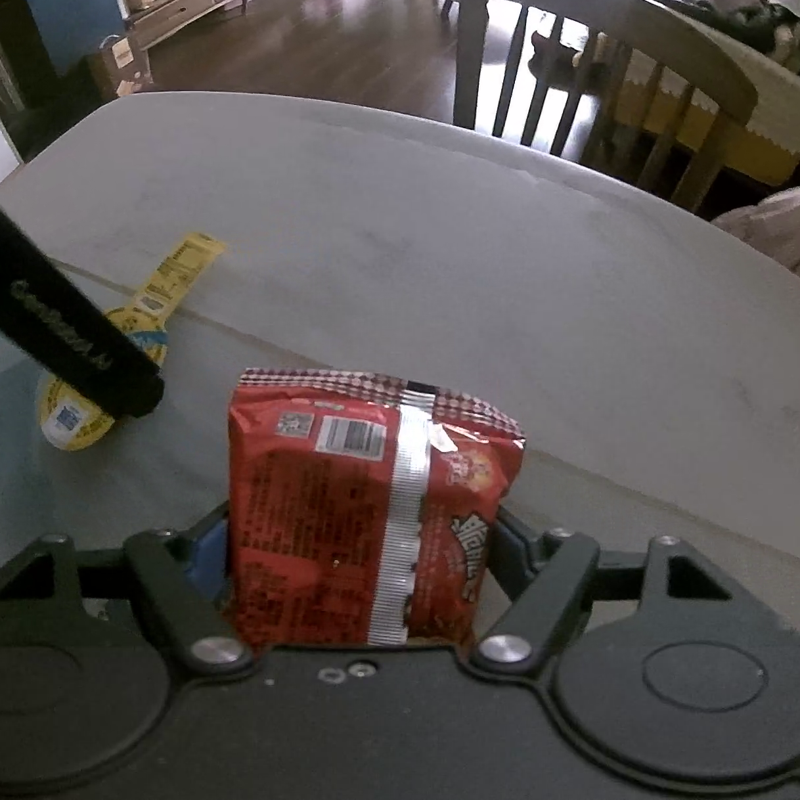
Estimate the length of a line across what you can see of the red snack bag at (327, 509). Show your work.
Physical size ≈ 6.7 cm
Opposite edges: (229, 509), (498, 510)
Size in the image = √((498 − 229)² + (510 − 509)²) = 269 px
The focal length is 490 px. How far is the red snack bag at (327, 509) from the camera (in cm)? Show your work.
Distance = focal length × physical size / size in the image = 490 × 6.7 / 269 = 12.2 cm
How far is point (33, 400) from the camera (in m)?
0.204
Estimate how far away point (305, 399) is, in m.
0.124
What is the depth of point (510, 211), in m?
0.244
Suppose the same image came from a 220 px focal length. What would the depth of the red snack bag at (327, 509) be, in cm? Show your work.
Distance = focal length × physical size / size in the image = 220 × 6.7 / 269 = 5.5 cm
